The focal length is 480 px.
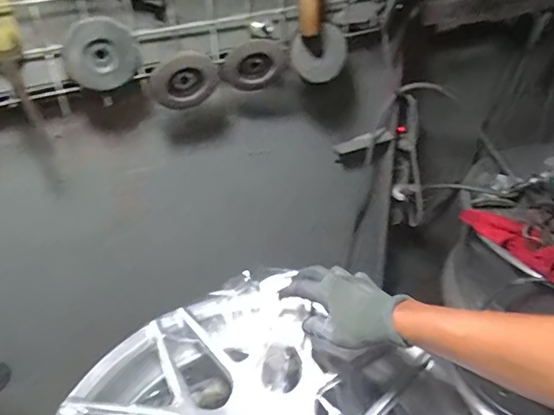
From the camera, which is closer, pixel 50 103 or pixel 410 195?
pixel 50 103

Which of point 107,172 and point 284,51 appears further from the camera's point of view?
point 107,172

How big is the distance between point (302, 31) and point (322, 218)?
379 mm

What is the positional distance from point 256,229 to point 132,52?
42.1 centimetres

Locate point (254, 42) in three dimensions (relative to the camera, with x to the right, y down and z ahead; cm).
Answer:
(-3.0, -22.2, 64.5)

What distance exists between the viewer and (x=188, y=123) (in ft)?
2.52

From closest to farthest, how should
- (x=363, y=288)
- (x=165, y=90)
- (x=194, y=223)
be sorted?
(x=363, y=288) < (x=165, y=90) < (x=194, y=223)

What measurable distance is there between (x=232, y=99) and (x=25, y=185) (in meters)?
0.33

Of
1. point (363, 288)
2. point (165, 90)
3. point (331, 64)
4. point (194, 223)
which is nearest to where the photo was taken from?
point (363, 288)

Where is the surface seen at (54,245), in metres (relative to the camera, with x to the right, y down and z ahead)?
(-0.350, 0.060, 0.754)

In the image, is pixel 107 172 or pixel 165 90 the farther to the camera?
pixel 107 172

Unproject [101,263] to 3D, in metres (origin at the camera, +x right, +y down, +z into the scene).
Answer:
(-0.298, 0.095, 0.817)

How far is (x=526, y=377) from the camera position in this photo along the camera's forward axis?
40.5 centimetres

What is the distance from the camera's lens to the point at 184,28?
2.037ft

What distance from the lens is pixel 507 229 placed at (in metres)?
0.77

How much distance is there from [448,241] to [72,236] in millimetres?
791

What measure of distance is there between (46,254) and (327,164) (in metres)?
0.49

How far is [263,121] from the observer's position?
79.1 cm

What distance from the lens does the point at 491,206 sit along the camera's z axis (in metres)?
0.85

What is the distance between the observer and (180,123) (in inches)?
29.99

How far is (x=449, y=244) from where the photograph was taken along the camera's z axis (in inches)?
43.50

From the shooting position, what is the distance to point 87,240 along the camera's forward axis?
2.577 feet

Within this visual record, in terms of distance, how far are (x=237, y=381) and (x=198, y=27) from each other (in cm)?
47.2
